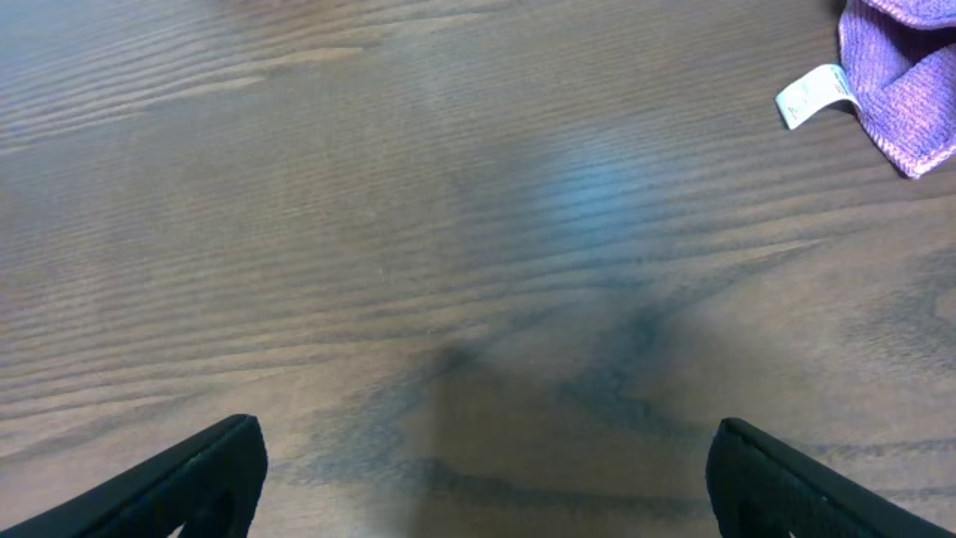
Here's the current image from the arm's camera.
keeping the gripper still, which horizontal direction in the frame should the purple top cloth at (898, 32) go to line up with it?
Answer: left
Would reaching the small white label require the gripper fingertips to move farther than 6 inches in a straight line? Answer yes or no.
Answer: yes
